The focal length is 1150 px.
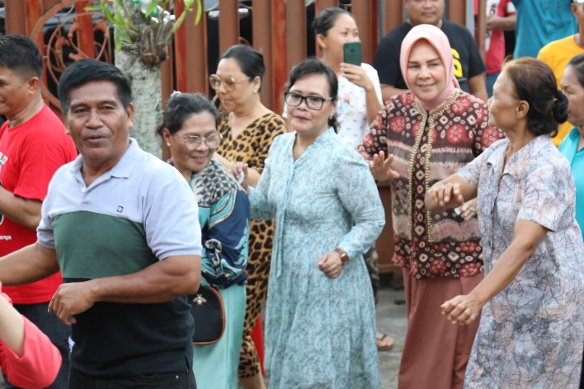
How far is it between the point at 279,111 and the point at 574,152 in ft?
9.18

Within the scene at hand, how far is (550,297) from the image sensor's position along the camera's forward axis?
14.1 ft

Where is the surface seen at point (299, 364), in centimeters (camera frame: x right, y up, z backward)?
(3, -73, -489)

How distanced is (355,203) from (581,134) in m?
1.04

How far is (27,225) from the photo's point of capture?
483 cm

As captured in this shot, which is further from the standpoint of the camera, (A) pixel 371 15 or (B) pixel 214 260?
(A) pixel 371 15

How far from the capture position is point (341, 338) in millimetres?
4908

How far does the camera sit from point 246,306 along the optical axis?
17.4ft

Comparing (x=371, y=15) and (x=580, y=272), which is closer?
(x=580, y=272)

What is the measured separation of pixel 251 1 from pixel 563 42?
1981 millimetres

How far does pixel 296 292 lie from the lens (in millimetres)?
4940

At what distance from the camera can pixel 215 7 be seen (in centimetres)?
766

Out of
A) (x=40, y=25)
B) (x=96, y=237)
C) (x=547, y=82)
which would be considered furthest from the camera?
(x=40, y=25)

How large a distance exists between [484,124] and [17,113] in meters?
2.02

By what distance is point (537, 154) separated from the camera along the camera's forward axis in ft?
14.1

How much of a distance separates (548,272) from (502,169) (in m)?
0.44

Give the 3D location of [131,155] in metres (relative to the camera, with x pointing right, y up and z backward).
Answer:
(-0.51, 0.12, -3.73)

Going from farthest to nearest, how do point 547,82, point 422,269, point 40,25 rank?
point 40,25 > point 422,269 > point 547,82

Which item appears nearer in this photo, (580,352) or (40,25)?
(580,352)

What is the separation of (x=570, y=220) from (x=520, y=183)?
25cm

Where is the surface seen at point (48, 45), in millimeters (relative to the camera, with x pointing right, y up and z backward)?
(-1406, 858, -6764)

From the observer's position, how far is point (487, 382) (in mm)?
4429

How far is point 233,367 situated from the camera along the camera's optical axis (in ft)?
15.8
